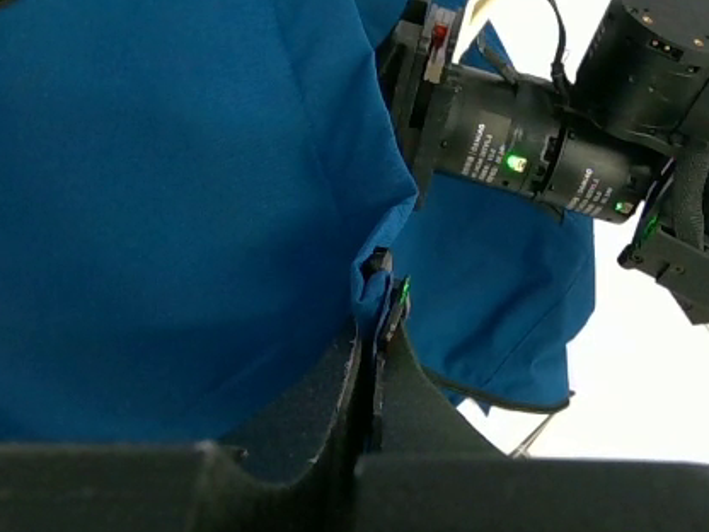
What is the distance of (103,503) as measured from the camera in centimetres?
3.3

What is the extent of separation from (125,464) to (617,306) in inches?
36.38

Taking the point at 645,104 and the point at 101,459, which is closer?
the point at 101,459

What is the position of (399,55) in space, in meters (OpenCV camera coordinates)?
(0.020, -0.093, 0.290)

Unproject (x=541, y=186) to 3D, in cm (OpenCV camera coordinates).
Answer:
(9.2, -3.9, 32.4)

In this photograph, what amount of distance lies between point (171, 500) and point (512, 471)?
1.7 centimetres

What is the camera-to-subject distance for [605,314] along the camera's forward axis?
0.89 metres

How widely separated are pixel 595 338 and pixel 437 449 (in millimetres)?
897

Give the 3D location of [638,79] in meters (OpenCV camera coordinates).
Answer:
(0.117, -0.077, 0.265)

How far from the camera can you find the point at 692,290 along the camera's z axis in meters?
0.30

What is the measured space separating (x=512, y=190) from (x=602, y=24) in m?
0.09

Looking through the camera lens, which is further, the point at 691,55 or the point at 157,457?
the point at 691,55

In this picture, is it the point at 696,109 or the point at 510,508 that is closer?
the point at 510,508

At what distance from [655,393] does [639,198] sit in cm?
65.9

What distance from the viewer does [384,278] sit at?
0.14 m

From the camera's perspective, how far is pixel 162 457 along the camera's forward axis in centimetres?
3.5

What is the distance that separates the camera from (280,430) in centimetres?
8.5

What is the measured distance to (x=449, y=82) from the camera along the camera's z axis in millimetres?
300

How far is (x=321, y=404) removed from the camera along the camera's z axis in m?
0.09

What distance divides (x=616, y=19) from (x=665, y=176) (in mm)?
82

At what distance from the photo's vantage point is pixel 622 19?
25.8 cm
